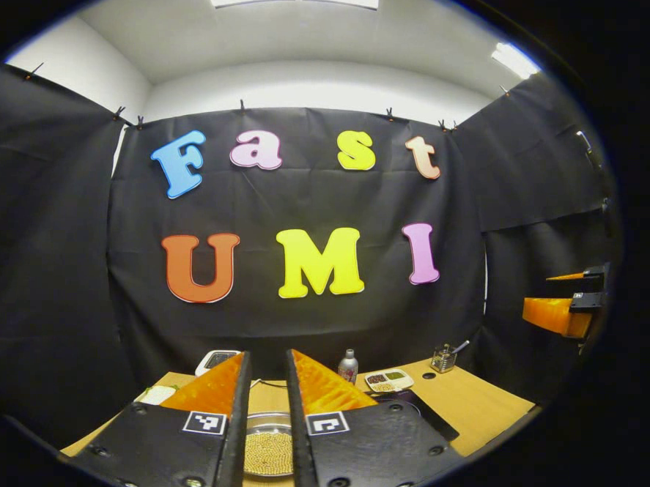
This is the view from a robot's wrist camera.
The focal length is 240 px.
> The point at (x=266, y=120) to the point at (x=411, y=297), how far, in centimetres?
110.1 cm or so.
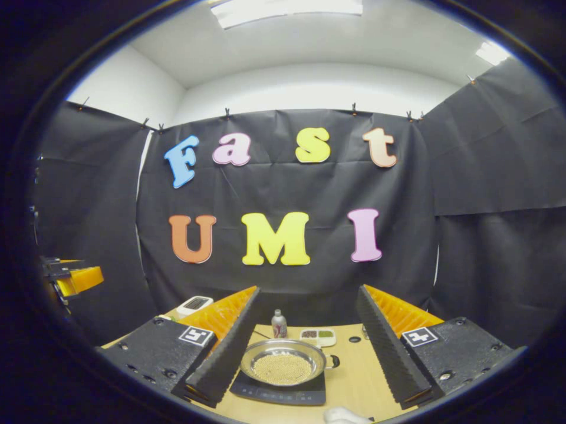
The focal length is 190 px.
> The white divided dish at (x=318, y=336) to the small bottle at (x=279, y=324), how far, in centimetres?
20.9 cm or so.
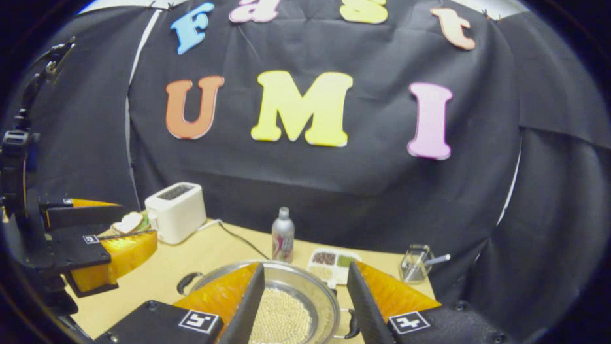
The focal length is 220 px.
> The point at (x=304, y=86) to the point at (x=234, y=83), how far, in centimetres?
27.8 cm or so.
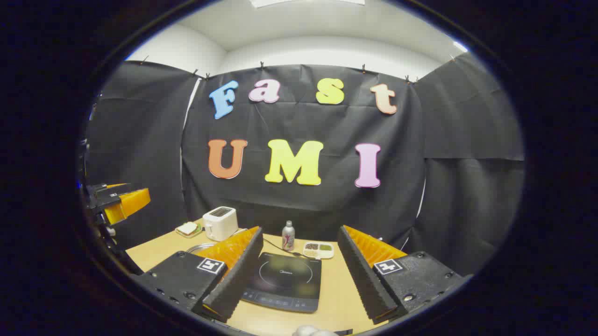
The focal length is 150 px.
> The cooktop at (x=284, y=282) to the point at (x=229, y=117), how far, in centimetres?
117.5 cm or so.
